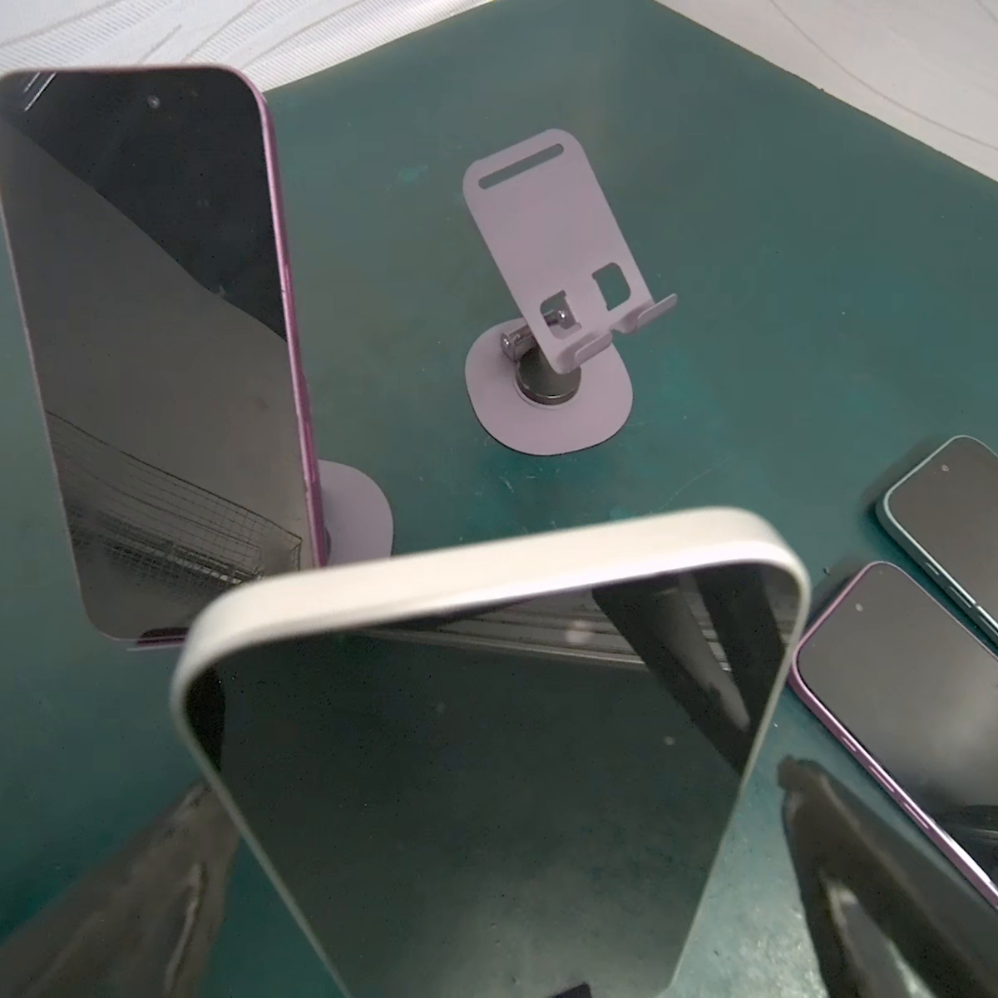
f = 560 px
the depth move for the empty stand at (550,285) to reach the phone at (463,734), relative to the camera, is closer
The way the phone at (463,734) must go, vertically in the frame, to land at the empty stand at (550,285) is up.
As seen in the photo, from the gripper the empty stand at (550,285) is off to the right.
